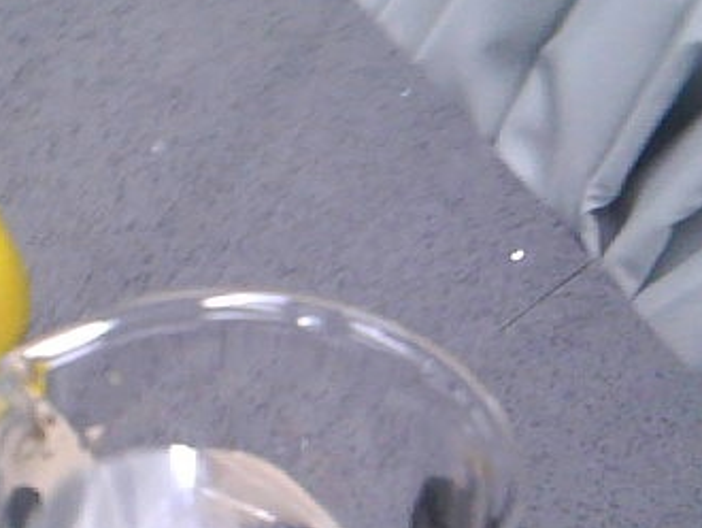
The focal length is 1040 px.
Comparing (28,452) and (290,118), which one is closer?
(28,452)

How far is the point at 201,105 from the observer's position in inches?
18.87

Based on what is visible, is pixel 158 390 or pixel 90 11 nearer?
pixel 158 390

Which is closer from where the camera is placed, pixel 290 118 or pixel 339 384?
pixel 339 384

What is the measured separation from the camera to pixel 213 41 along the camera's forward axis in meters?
0.511

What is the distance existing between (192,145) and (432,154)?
144 mm

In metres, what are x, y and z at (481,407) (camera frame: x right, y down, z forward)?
(0.013, 0.014, 0.104)

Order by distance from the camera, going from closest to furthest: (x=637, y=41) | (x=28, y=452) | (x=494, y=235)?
(x=28, y=452) < (x=637, y=41) < (x=494, y=235)

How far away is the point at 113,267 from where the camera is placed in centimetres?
40.1

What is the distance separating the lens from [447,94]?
0.584 m

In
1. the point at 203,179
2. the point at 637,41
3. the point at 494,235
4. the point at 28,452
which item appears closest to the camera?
the point at 28,452

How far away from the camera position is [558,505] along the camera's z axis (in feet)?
1.499

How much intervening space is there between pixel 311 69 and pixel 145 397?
446 mm

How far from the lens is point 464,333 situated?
48.7 centimetres

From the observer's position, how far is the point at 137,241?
1.357 feet

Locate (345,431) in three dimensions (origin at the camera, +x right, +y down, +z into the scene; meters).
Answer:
(-0.001, 0.018, 0.110)

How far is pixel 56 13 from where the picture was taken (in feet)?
1.523

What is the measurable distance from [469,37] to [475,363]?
0.183 m

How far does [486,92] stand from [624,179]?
9.0 centimetres

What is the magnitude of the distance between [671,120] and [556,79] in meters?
0.065

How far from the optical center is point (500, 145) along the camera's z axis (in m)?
0.584

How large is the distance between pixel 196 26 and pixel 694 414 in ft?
1.026

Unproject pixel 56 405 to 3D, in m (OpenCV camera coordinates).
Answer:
(-0.030, 0.014, 0.103)
